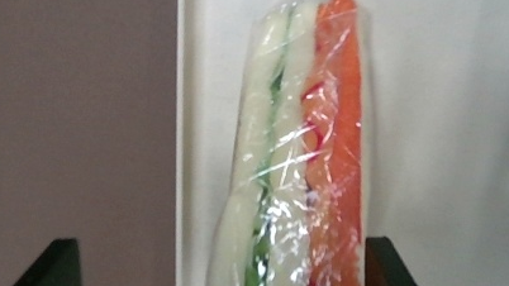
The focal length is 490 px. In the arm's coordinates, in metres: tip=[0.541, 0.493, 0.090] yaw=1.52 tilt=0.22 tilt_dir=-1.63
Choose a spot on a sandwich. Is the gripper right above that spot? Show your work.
Sandwich: pixel (294, 181)
Where the gripper would land: (231, 235)
Error right in the image: about 0.018 m
Error up in the image: about 0.014 m
Image right, in the arm's axes = (cos(yaw), sin(yaw)) = (cos(1.52), sin(1.52)) = (0.051, 0.999)
Image up, in the arm's axes = (-sin(yaw), cos(yaw)) = (-0.999, 0.051)
Move = error right * image right + error up * image up = 0.018 * (0.051, 0.999) + 0.014 * (-0.999, 0.051) = (-0.013, 0.019) m
Goal = tip + move = (0.541, 0.493) + (-0.013, 0.019) = (0.528, 0.512) m
Length of the move = sqrt((-0.013)^2 + 0.019^2) = 0.023 m
Lined up (within 0.02 m)? 0.023 >= 0.02, so no
